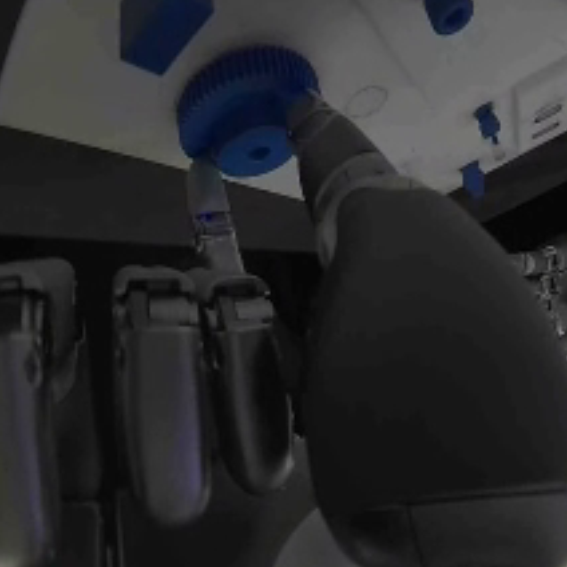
Q1. I need to know which is nearer the camera, the surface at 92,108 or the surface at 159,73.
A1. surface at 159,73

Q2. Find the distance between the surface at 38,223 and the camera. Answer in inches. Roughly is fine. Just the number.
A2. 7

Q3. Compute the depth of the surface at 38,127 in camera coordinates. Answer in inches. Roughly is fine. Just the number.
A3. 4

